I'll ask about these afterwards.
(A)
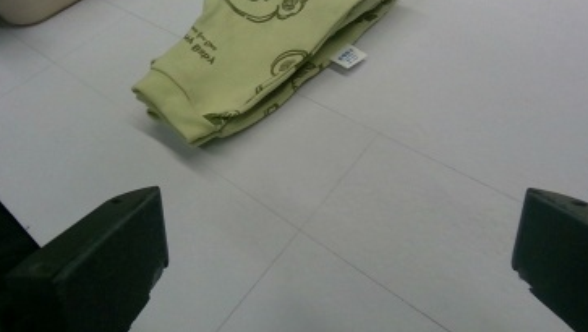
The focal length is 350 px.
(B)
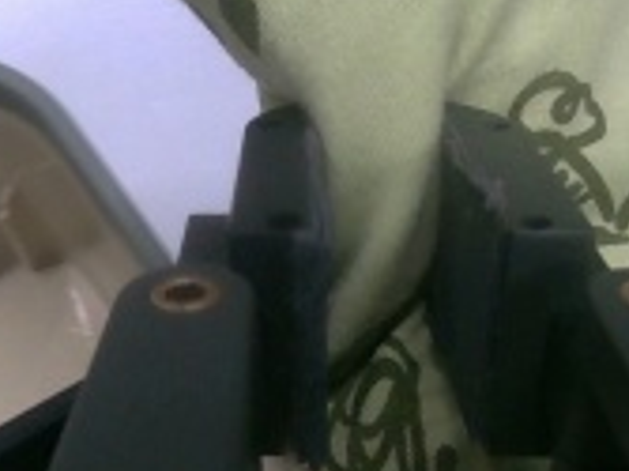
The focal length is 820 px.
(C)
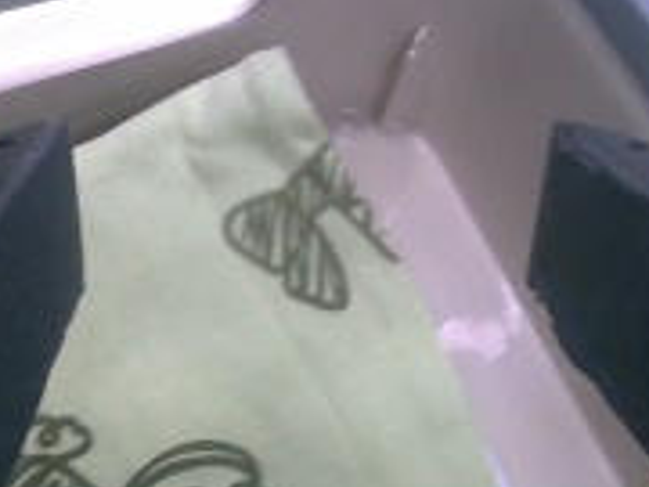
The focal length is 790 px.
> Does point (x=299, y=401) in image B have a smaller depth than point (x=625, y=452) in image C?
yes
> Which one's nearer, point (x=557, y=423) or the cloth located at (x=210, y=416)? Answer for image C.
the cloth located at (x=210, y=416)
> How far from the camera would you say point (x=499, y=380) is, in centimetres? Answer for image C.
about 20.9 cm
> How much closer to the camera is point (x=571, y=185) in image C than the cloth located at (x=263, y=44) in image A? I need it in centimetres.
18.2 cm
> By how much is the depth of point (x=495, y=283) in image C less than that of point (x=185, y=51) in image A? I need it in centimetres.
5.4 cm
